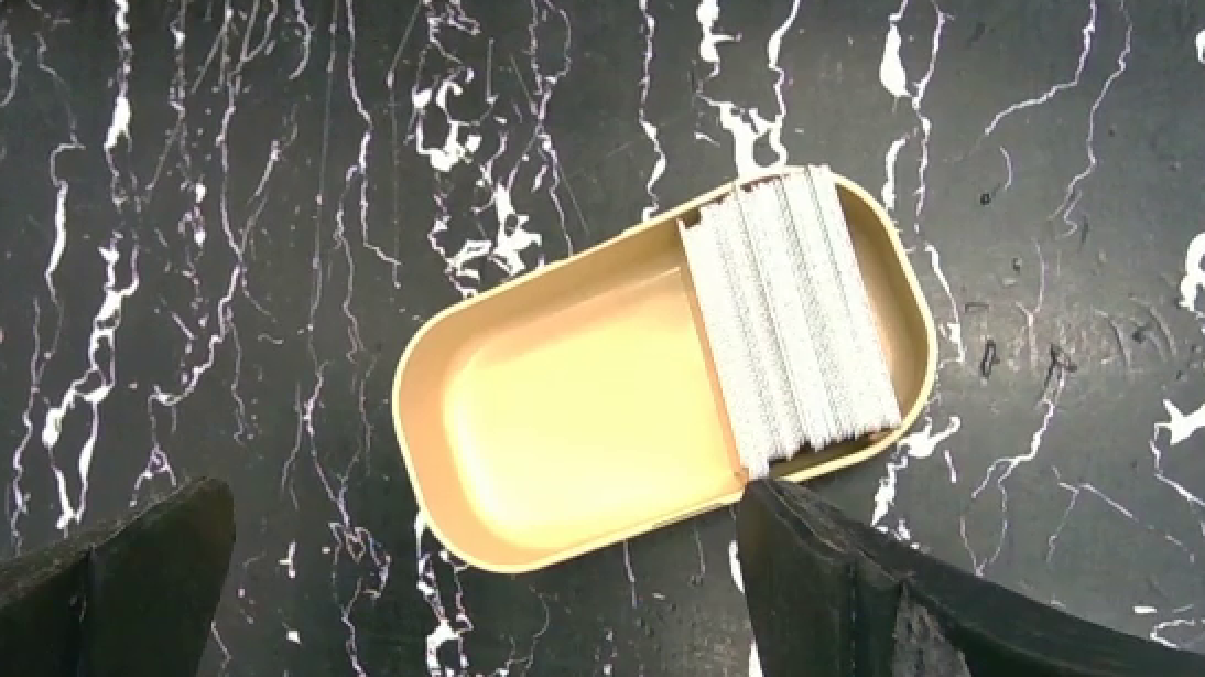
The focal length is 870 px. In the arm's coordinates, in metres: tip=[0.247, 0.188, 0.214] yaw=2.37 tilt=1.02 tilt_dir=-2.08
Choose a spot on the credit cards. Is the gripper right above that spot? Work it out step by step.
Credit cards: at (798, 318)
Going straight down, the gripper lands at: (695, 480)
Gap right in the picture: about 0.043 m
Gap up in the picture: about 0.050 m
Picture right, in the arm's axes = (cos(yaw), sin(yaw)) = (cos(2.37), sin(2.37)) = (-0.717, 0.697)
Picture up, in the arm's axes = (-sin(yaw), cos(yaw)) = (-0.697, -0.717)
Move = gap right * picture right + gap up * picture up = 0.043 * (-0.717, 0.697) + 0.050 * (-0.697, -0.717) = (-0.066, -0.006) m
Target = tip + move = (0.247, 0.188) + (-0.066, -0.006) = (0.181, 0.182) m
Length of the move = sqrt((-0.066)^2 + (-0.006)^2) = 0.066 m
Lined up (within 0.02 m)? 0.066 >= 0.02, so no
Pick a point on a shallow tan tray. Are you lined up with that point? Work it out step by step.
Shallow tan tray: at (551, 420)
Going straight down, the gripper lands at: (695, 480)
Gap right in the picture: about -0.058 m
Gap up in the picture: about 0.024 m
Picture right, in the arm's axes = (cos(yaw), sin(yaw)) = (cos(2.37), sin(2.37)) = (-0.717, 0.697)
Picture up, in the arm's axes = (-sin(yaw), cos(yaw)) = (-0.697, -0.717)
Move = gap right * picture right + gap up * picture up = -0.058 * (-0.717, 0.697) + 0.024 * (-0.697, -0.717) = (0.025, -0.058) m
Target = tip + move = (0.247, 0.188) + (0.025, -0.058) = (0.272, 0.130) m
Length of the move = sqrt(0.025^2 + (-0.058)^2) = 0.063 m
Lined up (within 0.02 m)? 0.063 >= 0.02, so no
